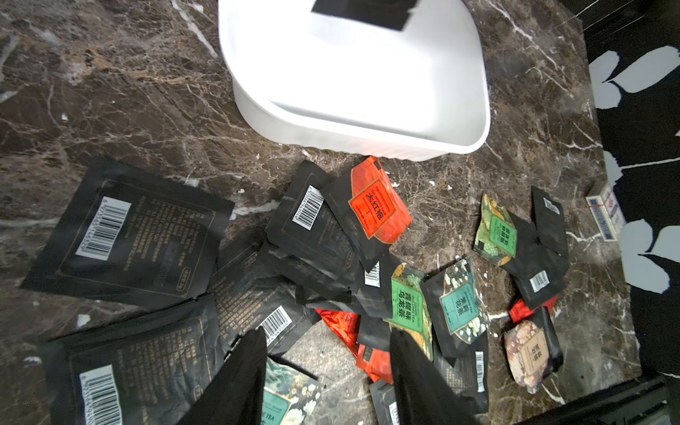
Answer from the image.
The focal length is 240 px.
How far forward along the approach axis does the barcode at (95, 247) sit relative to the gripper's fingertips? 6 cm.
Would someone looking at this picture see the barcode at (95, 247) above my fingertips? Yes.
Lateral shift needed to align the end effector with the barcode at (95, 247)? Left: 15 cm.
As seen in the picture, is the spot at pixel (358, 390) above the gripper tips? No.
